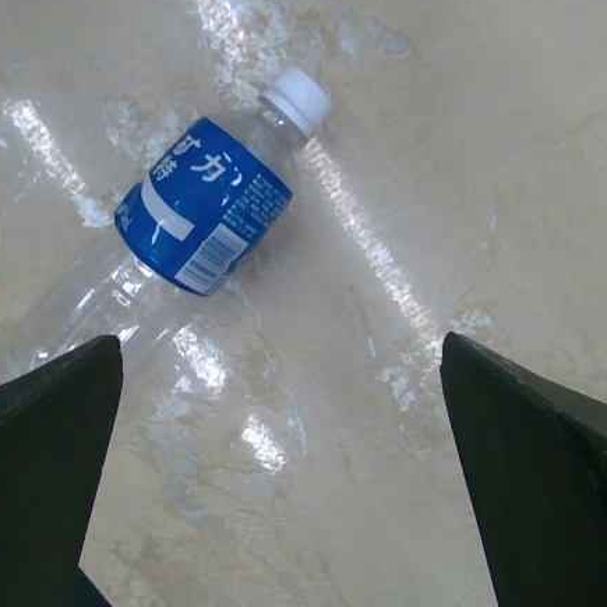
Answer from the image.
Which lies nearer to the arm's fingertips, the blue label or the white cap? The blue label.
